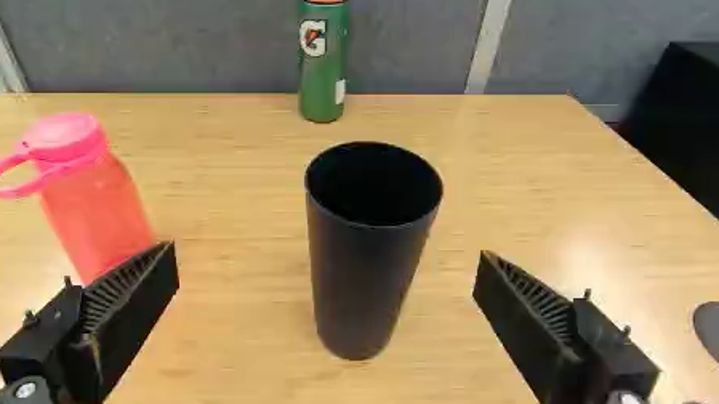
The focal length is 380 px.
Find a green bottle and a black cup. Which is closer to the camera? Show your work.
Green bottle: at (322, 10), depth ≈ 51.6 cm
Black cup: at (372, 193), depth ≈ 30.0 cm
Comparison: 30.0 < 51.6
Closer: black cup
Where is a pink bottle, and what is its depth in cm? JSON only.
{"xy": [88, 193], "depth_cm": 27.6}
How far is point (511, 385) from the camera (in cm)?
30.7
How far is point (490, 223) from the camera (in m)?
0.46
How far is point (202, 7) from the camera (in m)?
0.63
